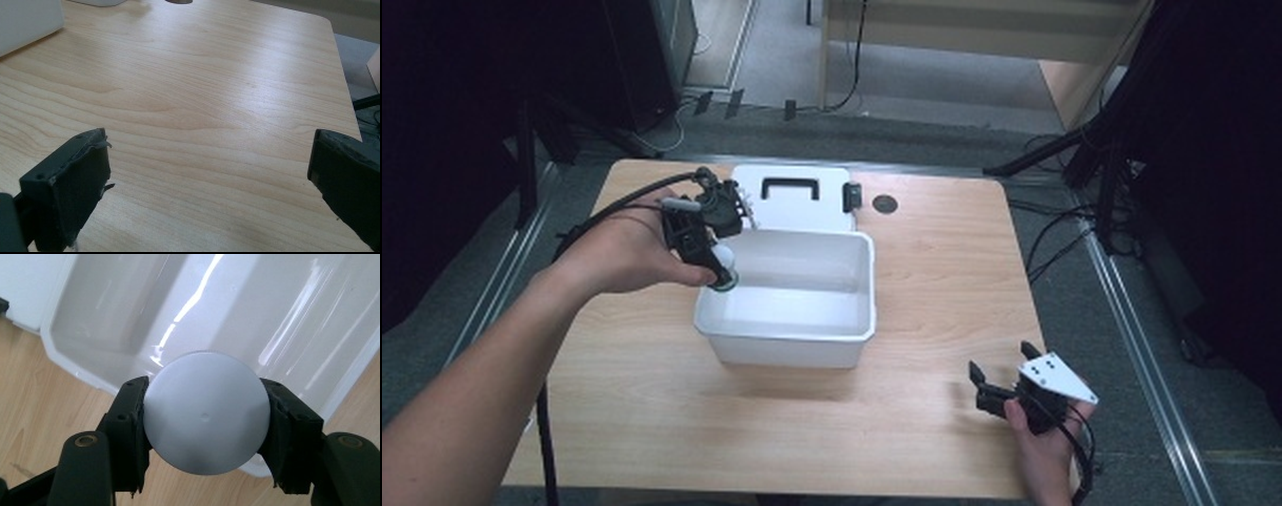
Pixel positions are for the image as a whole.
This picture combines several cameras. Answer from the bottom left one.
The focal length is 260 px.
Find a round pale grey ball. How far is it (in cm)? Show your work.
Pixel: (202, 421)
Edges: (144, 413), (270, 413)
Span in the image = 270 - 144 = 126 px
Physical span: about 4.3 cm
Depth = focal length * physical span / span in the image = 260 * 4.3 / 126 = 8.9 cm
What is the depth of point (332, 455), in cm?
6.7
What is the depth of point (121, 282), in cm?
24.4
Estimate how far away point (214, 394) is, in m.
0.09
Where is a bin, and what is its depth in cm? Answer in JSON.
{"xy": [119, 305], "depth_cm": 25.4}
